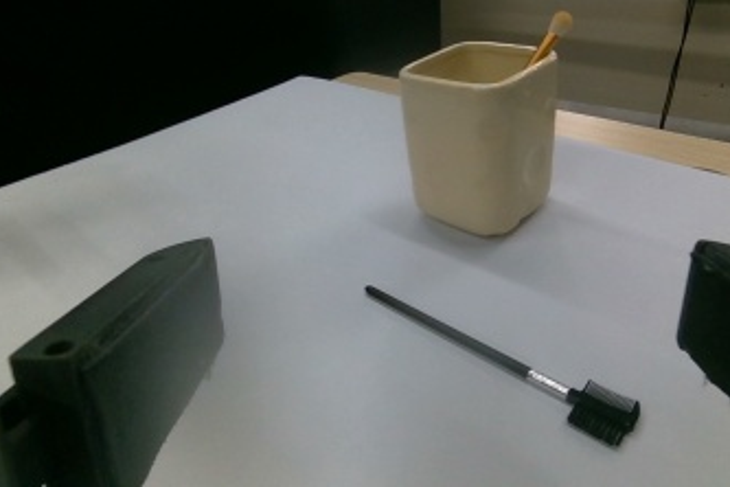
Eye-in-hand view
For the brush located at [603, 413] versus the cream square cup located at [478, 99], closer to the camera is the brush.
